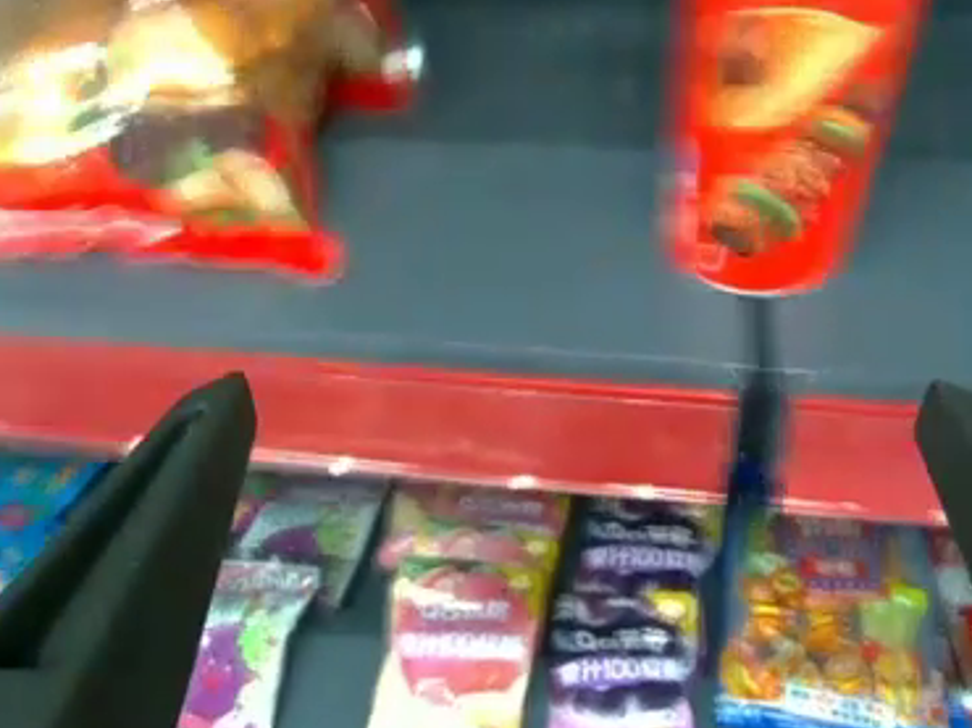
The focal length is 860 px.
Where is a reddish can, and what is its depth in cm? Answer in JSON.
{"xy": [799, 32], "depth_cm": 23.5}
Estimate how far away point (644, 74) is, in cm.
41.5
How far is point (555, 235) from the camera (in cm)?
32.9
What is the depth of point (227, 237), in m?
0.33
